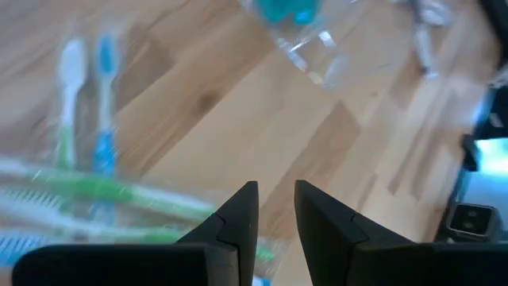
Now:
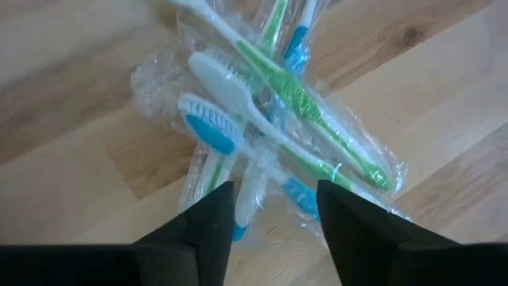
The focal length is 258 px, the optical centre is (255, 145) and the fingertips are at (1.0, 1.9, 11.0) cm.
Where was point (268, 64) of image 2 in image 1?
[70, 177]
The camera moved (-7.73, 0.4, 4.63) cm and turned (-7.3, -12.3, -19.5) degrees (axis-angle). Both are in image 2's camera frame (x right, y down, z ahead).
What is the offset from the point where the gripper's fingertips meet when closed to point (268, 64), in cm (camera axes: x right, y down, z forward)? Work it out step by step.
Match in image 1: (70, 177)
Lens distortion: small
With the camera's turn undone = (70, 177) rotated by (7.3, 12.3, 19.5) degrees = (147, 95)
Disparity in x = 147 − 268 = -121 px
Pixels from centre = 147 − 255 = -108 px
Depth = (focal length × move right − pixels from centre × move ahead) / disparity = (258 × (-7.73) − (-108) × 4.63) / (-121) = (-1994.34 − (-500.04)) / (-121) = -1494.3 / (-121) = 12.3 cm
Right of the camera = (x − centre x) × depth / focal length = (268 − 255) × 12.3 / 258 = 0.6 cm
Down from the camera = (y − centre y) × depth / focal length = (64 − 145) × 12.3 / 258 = -3.9 cm
From the fingertips = (right, down, depth) − fingertips = (0.6, -3.9, 12.3) − (1.0, 1.9, 11.0) = (-0.4, -5.8, 1.3) cm
Would closing now pinch that exact spot? no
